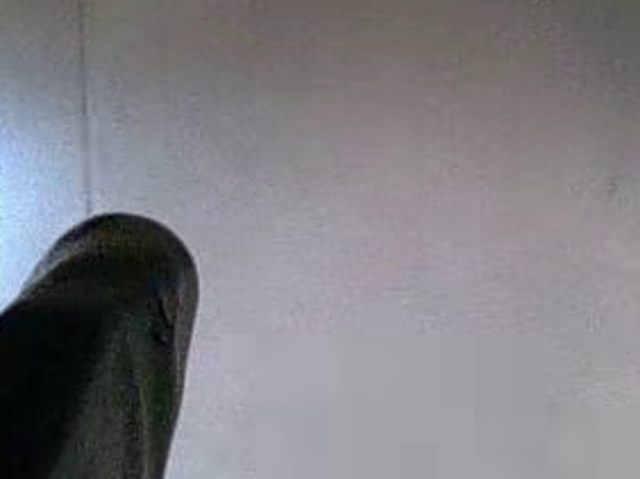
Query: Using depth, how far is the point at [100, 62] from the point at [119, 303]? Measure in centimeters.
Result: around 55.8 cm
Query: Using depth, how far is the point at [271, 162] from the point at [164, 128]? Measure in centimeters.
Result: around 7.5 cm
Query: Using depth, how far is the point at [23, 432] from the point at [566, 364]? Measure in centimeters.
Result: around 52.6 cm
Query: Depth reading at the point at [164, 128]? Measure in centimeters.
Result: around 60.5 cm
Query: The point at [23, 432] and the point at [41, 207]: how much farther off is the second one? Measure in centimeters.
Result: around 59.0 cm
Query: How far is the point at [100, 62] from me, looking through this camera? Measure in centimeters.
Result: around 61.4 cm
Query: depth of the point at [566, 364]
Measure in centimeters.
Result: around 55.9 cm
